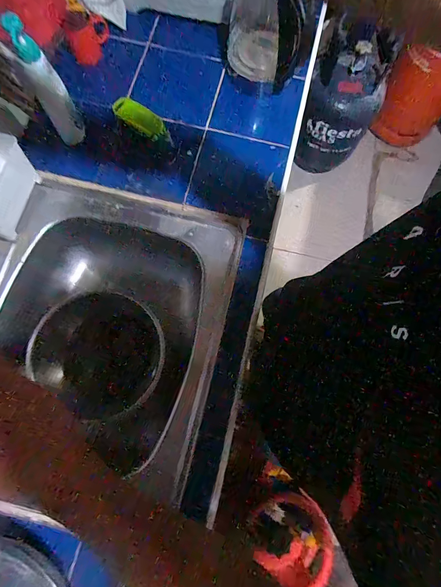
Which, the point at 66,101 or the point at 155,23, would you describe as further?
the point at 155,23

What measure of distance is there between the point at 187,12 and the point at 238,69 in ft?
0.59

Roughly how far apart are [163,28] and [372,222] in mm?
1041

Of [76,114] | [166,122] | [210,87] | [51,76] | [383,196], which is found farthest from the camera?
[383,196]

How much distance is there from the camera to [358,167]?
1.34 meters

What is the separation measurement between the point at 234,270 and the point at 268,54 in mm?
470

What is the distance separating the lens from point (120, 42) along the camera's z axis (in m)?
0.78

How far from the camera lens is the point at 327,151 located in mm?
1273

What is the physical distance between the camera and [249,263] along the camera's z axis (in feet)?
2.35

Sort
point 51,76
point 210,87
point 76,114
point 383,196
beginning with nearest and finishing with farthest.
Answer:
point 51,76
point 76,114
point 210,87
point 383,196

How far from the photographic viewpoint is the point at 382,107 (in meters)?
1.04

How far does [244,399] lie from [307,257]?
0.96 m

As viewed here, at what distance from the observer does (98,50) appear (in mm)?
756

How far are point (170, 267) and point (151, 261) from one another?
0.147 feet

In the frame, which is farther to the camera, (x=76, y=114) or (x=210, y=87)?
(x=210, y=87)

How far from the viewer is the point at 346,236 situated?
4.700ft

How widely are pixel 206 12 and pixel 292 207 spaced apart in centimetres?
78.9

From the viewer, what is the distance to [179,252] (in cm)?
71.6

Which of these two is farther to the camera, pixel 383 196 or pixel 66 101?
pixel 383 196

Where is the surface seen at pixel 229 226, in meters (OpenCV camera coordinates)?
(0.019, -0.145, 0.698)

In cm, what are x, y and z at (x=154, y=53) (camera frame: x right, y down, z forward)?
(-16.3, -59.7, 80.9)

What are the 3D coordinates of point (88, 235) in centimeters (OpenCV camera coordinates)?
(-29.5, -13.1, 72.7)

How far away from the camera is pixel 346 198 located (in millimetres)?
1406
